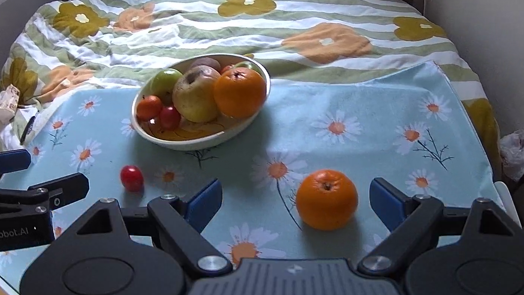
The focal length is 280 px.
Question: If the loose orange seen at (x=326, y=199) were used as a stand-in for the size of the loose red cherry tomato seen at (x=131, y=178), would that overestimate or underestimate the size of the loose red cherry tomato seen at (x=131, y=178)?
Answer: overestimate

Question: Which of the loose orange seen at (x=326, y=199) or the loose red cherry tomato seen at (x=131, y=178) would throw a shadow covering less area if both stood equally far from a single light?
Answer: the loose red cherry tomato

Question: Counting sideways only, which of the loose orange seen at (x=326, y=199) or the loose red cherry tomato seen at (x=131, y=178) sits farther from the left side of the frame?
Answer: the loose orange

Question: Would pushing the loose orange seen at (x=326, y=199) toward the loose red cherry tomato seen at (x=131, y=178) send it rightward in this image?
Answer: no

